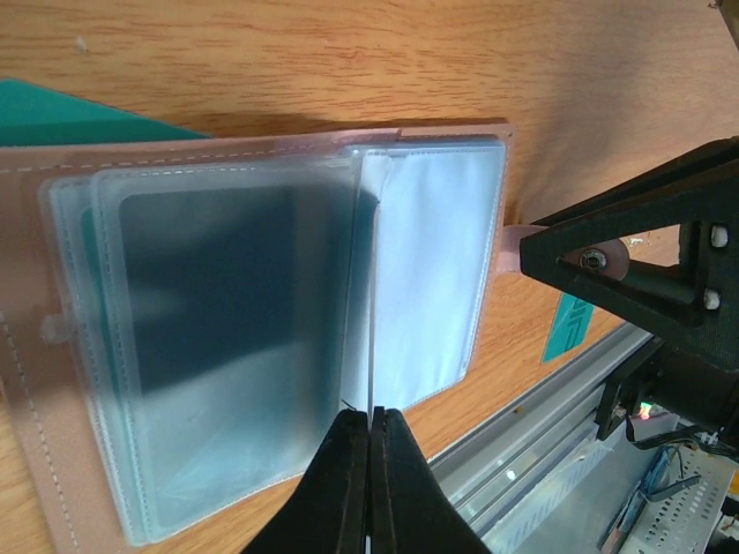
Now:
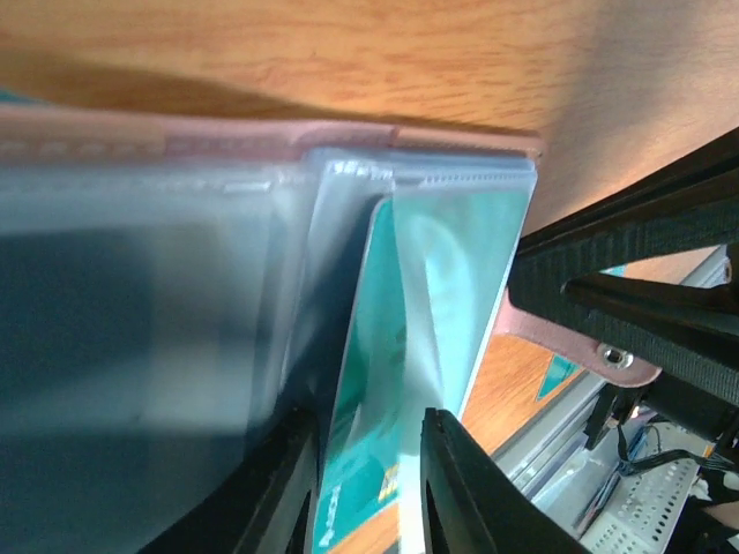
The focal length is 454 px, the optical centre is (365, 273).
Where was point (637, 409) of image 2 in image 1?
[647, 407]
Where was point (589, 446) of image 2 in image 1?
[600, 435]
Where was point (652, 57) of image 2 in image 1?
[607, 69]
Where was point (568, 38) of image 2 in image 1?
[536, 49]
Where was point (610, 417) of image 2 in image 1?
[617, 405]
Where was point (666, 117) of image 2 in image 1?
[629, 119]
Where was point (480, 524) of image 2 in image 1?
on the gripper
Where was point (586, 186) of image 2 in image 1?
[564, 164]
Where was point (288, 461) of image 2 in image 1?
on the gripper
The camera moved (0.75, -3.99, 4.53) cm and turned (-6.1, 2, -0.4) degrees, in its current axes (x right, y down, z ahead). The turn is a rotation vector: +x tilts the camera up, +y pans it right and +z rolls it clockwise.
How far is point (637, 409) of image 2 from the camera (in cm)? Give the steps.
In image 1: (647, 407)
Lens distortion: small
Corrected for the turn = (647, 407) rotated by (6.1, -2, 0.4) degrees = (618, 356)
Parallax in y = 356 - 409 = -53 px
Pixels from centre = 356 - 273 = 83 px
Depth = (focal length × move down - pixels from centre × move ahead) / parallax = (454 × (-3.99) - 83 × 4.53) / (-53) = (-1811.46 - 375.99) / (-53) = -2187.45 / (-53) = 41.3 cm
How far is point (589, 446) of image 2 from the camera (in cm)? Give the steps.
In image 1: (600, 435)
Lens distortion: small
Corrected for the turn = (600, 435) rotated by (6.1, -2, 0.4) degrees = (572, 382)
Parallax in y = 382 - 446 = -64 px
Pixels from centre = 382 - 273 = 109 px
Depth = (focal length × move down - pixels from centre × move ahead) / parallax = (454 × (-3.99) - 109 × 4.53) / (-64) = (-1811.46 - 493.77) / (-64) = -2305.23 / (-64) = 36.0 cm
